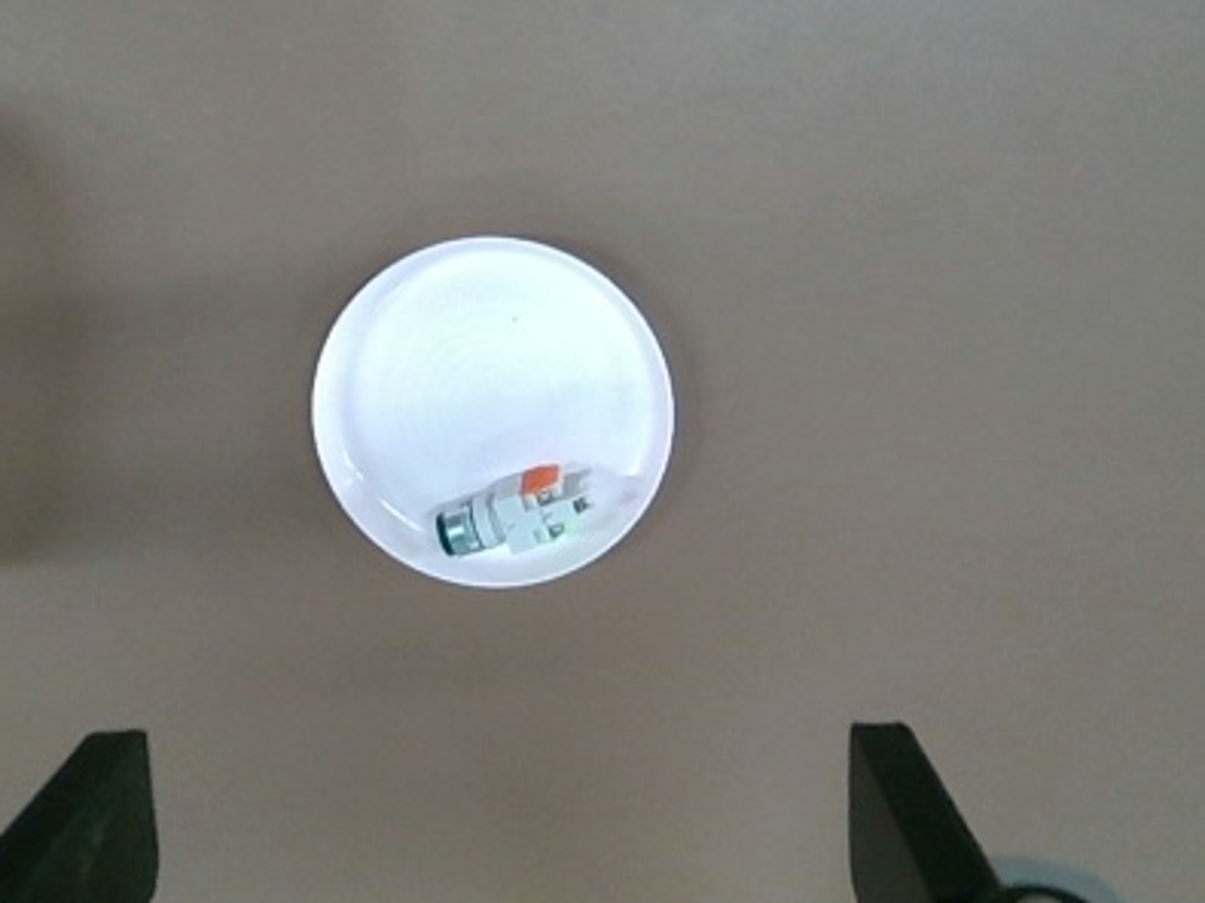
Operator: Can I get the width of the plate at (489, 361)? I need it in centimeters.
Robot: 18.5 centimeters.
Operator: In this picture, how far from the camera is the plate at (489, 361)? I need it in centimeters.
Robot: 61.2 centimeters.
